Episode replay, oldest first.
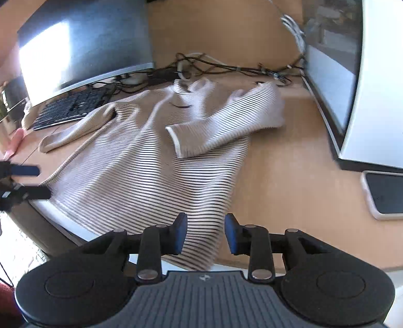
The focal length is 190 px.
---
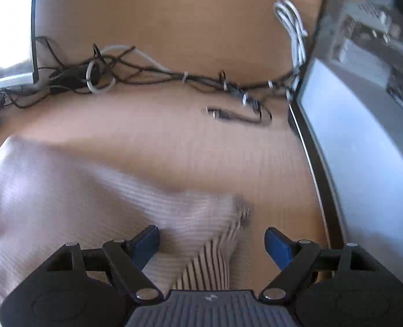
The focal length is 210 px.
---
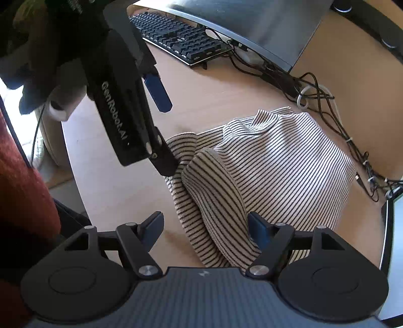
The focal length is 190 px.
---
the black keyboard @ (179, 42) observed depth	38.1 centimeters
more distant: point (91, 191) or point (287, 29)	point (287, 29)
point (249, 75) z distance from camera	42.8 centimeters
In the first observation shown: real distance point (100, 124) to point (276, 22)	52.6 centimeters
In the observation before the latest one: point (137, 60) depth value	35.6 centimeters
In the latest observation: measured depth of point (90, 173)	18.6 centimeters
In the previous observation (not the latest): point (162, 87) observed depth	37.7 centimeters
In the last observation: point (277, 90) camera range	42.3 centimeters
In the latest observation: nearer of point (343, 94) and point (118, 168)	point (118, 168)
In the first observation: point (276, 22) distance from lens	41.1 centimeters
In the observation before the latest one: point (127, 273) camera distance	6.5 centimeters
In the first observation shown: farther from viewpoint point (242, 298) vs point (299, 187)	point (299, 187)
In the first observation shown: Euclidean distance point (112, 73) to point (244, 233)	58.1 centimeters
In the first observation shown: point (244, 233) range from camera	9.3 centimeters
